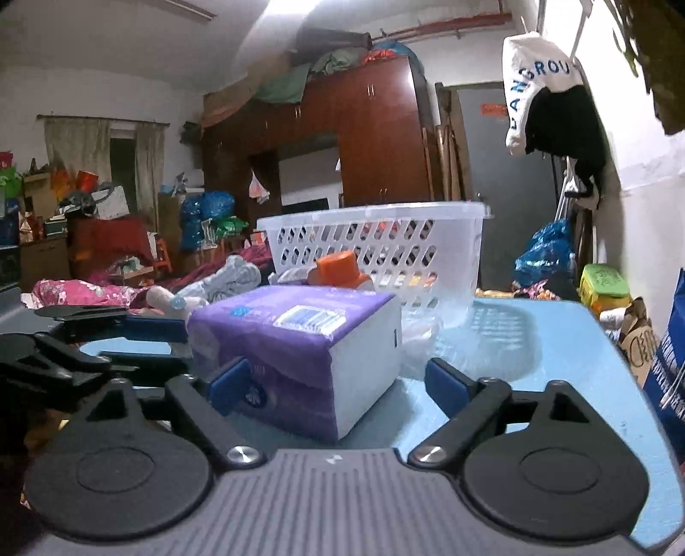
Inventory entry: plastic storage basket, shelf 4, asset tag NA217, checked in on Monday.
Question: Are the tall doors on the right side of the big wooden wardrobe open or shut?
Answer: The tall doors on the right side of the wardrobe are shut.

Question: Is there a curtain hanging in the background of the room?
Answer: Yes, on the left.

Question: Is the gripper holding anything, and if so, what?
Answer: No, its jaws are open and nothing is gripped between them, though a purple package sits just ahead.

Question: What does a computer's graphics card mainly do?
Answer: It mainly produces the images that are shown on the screen.

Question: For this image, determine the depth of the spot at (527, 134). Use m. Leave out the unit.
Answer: 1.03

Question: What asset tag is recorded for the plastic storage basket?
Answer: The asset tag recorded for the basket is NA217.

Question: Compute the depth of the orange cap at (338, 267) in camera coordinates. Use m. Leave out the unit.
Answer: 0.26

